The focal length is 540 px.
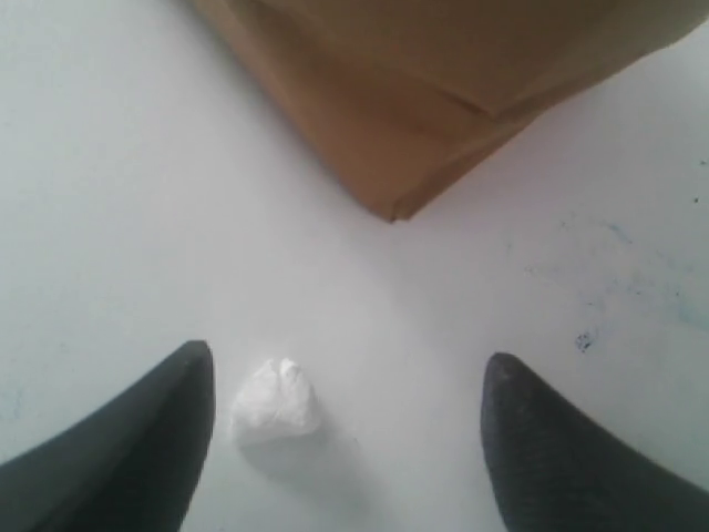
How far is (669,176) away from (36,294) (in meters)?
0.232

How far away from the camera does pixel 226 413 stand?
144 millimetres

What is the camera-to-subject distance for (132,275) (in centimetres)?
14.8

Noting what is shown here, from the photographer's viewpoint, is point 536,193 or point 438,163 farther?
point 536,193

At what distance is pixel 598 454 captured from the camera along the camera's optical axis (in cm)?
8.0

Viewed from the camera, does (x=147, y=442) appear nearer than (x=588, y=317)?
Yes

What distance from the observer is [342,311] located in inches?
6.42

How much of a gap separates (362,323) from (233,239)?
1.80 inches

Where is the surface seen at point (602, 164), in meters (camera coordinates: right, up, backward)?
(0.098, 0.031, -0.217)

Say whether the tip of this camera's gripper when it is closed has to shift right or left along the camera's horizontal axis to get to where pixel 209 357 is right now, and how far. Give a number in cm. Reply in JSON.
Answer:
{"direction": "left", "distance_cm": 2.8}

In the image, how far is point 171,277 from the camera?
15.1 cm

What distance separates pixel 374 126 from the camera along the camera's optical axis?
13.8cm

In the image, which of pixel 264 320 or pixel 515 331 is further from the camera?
pixel 515 331

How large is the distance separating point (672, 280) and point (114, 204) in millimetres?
197

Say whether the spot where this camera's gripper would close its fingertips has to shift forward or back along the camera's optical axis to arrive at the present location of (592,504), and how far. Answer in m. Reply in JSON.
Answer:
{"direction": "back", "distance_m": 0.048}

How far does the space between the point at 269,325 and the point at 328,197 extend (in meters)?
0.045

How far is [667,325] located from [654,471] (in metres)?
0.144

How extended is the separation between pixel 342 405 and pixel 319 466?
0.017m

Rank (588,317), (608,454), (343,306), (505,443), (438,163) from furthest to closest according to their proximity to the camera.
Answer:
(588,317) > (343,306) > (438,163) > (505,443) > (608,454)

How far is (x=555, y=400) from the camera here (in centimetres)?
9.6

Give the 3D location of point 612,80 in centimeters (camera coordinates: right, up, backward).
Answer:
(11.1, 6.9, -23.7)

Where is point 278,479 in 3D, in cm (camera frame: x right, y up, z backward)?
(-1.9, -6.2, -14.3)

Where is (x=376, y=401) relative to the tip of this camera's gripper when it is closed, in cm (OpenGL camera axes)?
(0.7, -1.4, -3.7)

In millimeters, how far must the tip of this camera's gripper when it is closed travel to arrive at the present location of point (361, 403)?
38

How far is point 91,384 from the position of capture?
136 mm

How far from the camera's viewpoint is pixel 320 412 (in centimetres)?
15.1

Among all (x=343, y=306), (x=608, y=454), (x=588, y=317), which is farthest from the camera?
(x=588, y=317)
